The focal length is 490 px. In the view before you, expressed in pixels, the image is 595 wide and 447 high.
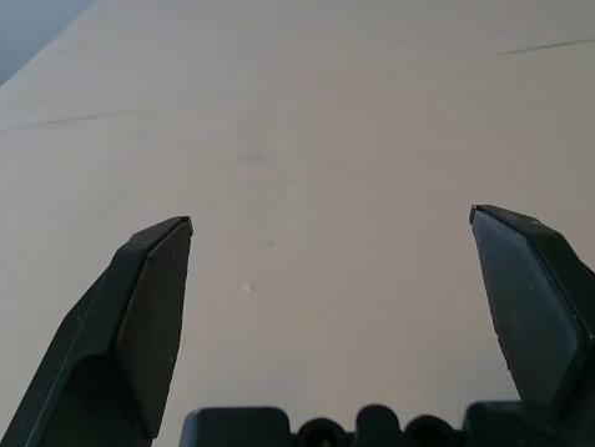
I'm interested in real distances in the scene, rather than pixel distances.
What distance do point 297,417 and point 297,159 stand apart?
0.180 metres

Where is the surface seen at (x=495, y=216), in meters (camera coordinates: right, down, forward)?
(0.045, -0.002, 0.111)

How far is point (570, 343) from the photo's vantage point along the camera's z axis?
0.262ft

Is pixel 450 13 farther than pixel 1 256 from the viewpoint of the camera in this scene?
Yes

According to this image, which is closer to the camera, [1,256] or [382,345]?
[382,345]

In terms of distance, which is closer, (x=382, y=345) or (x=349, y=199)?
(x=382, y=345)

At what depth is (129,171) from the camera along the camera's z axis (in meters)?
0.333

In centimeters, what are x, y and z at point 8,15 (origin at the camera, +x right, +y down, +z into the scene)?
(-53.9, -38.7, 90.4)

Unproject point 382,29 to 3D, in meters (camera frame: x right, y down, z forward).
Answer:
(0.086, -0.197, 0.496)

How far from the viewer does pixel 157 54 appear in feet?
1.773

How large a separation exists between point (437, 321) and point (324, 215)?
0.293ft

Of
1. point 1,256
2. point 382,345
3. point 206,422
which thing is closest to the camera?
point 206,422

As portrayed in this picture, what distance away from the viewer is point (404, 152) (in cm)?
30.5

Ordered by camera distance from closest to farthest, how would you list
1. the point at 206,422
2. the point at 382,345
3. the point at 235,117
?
the point at 206,422 → the point at 382,345 → the point at 235,117

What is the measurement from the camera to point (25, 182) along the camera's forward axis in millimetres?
340

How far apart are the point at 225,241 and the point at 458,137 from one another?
0.532 ft

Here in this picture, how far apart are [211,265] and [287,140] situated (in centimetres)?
12.7

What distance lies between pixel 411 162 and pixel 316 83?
0.151 meters

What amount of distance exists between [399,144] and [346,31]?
24.3cm

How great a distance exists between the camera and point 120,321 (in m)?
0.084

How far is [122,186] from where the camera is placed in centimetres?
31.7

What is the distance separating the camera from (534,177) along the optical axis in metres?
0.267

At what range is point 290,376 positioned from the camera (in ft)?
0.608
